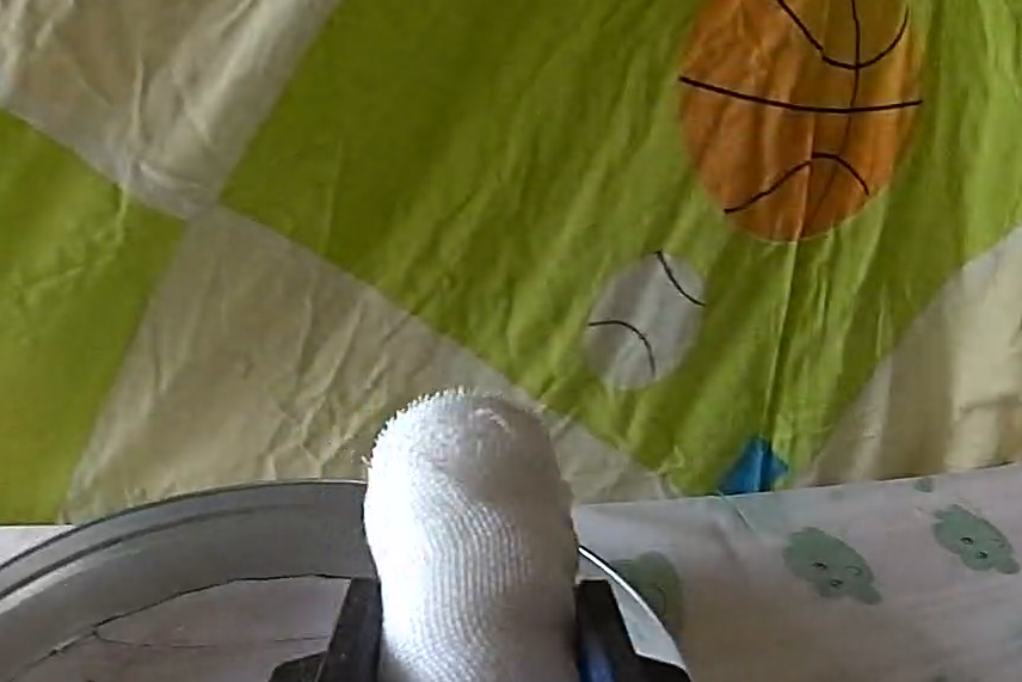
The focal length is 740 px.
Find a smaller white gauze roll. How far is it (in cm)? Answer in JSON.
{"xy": [468, 504], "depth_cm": 11.4}
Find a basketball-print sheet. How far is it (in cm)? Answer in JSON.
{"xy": [130, 45], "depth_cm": 28.3}
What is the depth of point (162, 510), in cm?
29.5
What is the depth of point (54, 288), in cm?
33.1
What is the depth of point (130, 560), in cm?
29.3
